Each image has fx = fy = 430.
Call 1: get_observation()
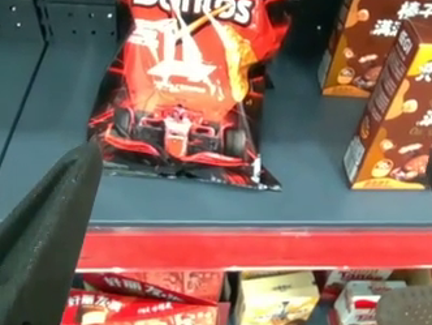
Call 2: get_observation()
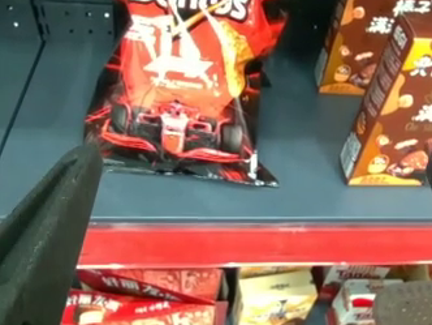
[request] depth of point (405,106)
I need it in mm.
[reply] I'd estimate 349 mm.
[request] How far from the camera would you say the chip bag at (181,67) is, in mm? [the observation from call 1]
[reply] Around 358 mm.
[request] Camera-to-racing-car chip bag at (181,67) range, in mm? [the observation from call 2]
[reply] The camera is 359 mm from the racing-car chip bag at (181,67).
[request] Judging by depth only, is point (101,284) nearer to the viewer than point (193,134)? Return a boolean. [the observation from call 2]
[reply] false
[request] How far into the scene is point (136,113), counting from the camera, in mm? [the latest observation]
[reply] It's roughly 371 mm from the lens.
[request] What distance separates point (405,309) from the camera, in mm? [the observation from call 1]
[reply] 420 mm from the camera.
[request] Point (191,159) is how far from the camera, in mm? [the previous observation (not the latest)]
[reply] Maybe 380 mm.
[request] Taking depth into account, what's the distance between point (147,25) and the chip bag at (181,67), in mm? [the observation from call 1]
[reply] Somewhere around 43 mm.
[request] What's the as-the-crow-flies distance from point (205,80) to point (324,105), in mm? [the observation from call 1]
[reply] Straight line: 207 mm.
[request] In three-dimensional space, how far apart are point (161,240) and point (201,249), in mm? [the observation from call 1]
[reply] About 36 mm apart.
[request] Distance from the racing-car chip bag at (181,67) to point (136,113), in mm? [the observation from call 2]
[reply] approx 56 mm
